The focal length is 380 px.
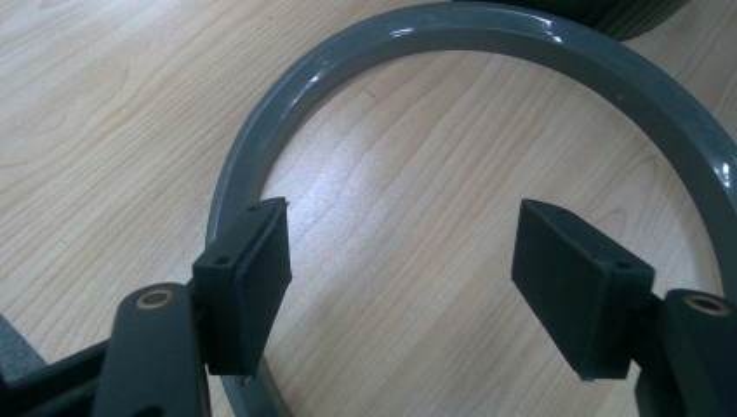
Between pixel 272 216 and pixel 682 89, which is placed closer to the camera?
pixel 272 216

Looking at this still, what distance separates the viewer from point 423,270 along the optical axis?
173mm

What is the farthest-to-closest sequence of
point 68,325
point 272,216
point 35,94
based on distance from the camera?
1. point 35,94
2. point 68,325
3. point 272,216

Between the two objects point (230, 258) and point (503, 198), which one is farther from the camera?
point (503, 198)

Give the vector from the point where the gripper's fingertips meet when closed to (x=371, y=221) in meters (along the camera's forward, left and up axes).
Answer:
(0.064, 0.008, 0.001)

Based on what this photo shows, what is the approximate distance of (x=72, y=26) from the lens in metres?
0.196

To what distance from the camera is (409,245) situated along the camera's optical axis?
175 mm

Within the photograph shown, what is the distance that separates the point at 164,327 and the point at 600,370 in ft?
0.268

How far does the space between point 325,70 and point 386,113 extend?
0.037 m

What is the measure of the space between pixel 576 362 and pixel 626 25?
20.9 centimetres

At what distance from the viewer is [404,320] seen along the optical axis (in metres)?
0.165

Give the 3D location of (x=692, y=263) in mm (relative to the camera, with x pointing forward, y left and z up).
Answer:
(184, -160, -27)

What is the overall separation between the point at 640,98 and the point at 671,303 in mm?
175

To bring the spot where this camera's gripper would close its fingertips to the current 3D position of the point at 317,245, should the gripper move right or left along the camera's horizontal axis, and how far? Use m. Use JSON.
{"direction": "left", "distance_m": 0.033}

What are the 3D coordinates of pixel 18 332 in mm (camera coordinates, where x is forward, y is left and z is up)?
(152, 142, -51)

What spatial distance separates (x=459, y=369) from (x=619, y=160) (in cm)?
13.8

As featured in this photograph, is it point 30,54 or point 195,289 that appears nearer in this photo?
point 195,289

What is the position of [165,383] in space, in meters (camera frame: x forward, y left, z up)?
(0.051, 0.027, -0.024)

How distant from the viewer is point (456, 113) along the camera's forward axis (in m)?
0.198

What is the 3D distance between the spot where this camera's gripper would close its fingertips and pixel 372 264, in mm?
61

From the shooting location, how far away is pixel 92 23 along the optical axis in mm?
198

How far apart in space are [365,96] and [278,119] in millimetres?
49

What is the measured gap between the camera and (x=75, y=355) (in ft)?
0.204

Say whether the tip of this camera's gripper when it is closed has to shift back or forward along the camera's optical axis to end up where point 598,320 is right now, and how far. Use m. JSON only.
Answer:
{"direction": "back", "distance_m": 0.042}

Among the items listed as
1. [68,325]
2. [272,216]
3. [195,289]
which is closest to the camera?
[195,289]

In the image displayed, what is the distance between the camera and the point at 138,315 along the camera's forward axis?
0.213ft

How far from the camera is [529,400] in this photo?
0.524 ft
